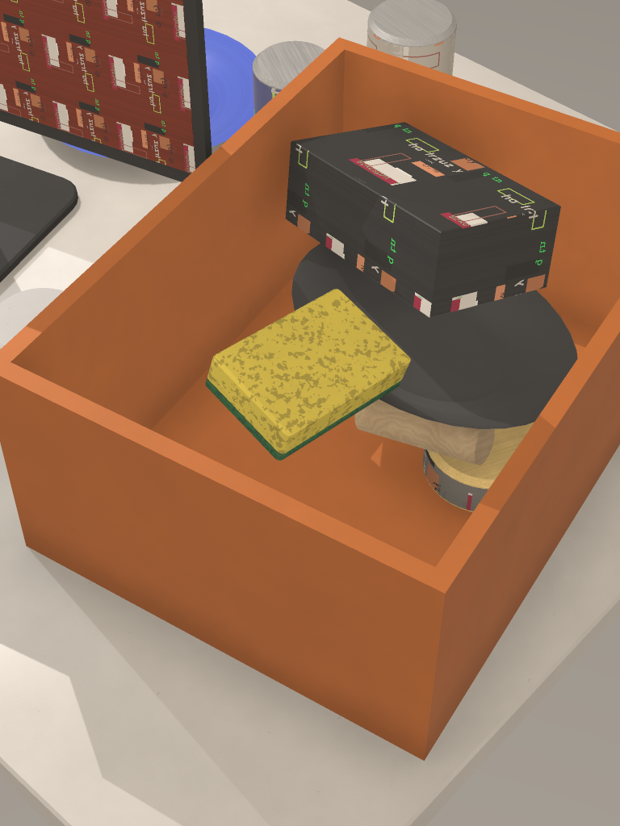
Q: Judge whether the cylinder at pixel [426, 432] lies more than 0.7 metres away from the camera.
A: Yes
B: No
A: A: Yes
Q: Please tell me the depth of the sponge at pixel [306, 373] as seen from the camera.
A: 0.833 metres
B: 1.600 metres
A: A: 0.833 metres
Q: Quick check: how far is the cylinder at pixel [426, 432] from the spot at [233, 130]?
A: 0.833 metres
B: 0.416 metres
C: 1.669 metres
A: B: 0.416 metres
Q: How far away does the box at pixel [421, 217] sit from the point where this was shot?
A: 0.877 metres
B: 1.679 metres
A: A: 0.877 metres
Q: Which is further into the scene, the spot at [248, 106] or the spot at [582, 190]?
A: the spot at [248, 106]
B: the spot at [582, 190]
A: A: the spot at [248, 106]
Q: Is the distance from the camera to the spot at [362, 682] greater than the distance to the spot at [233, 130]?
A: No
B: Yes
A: A: No
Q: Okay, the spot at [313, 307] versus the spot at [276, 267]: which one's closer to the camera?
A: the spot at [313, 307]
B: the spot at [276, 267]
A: A: the spot at [313, 307]
